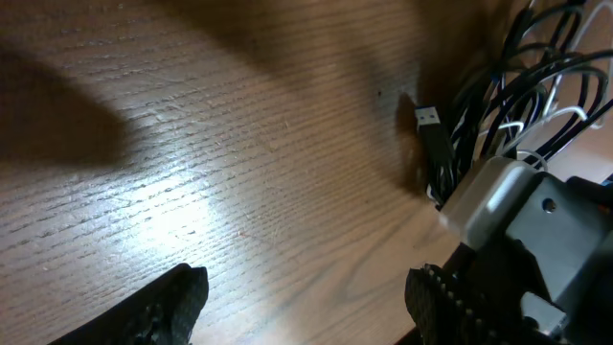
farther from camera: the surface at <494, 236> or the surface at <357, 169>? surface at <357, 169>
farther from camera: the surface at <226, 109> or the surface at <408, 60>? surface at <408, 60>
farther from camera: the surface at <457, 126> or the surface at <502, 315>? surface at <457, 126>
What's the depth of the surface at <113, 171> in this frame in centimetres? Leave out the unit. 10.8
